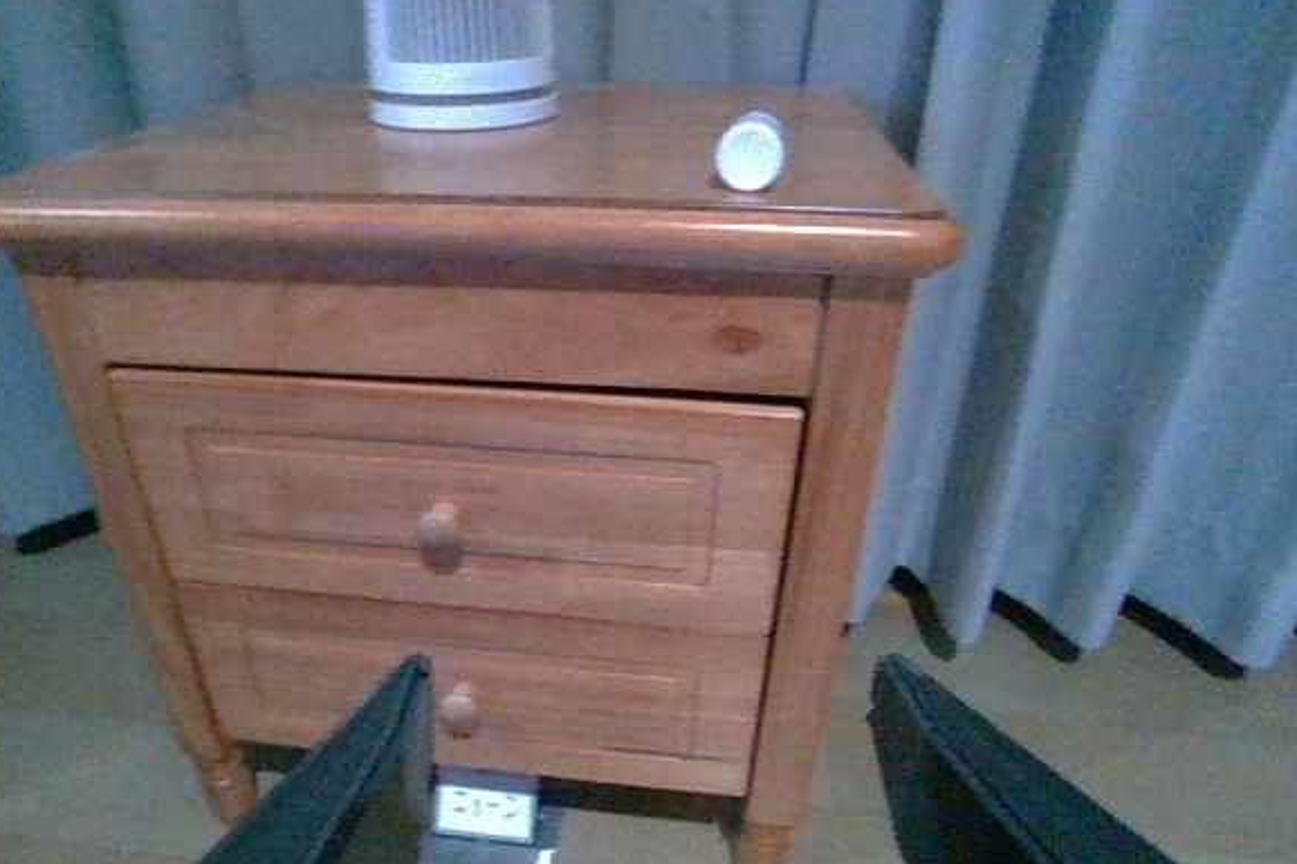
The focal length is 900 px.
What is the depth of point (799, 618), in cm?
51.5
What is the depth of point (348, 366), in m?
0.48
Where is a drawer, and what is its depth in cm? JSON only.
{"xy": [265, 485], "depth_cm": 53.3}
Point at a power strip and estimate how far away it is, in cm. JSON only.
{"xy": [488, 811], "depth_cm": 69.0}
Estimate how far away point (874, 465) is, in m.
0.47
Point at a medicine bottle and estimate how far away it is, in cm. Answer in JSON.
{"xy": [752, 151], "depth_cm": 41.6}
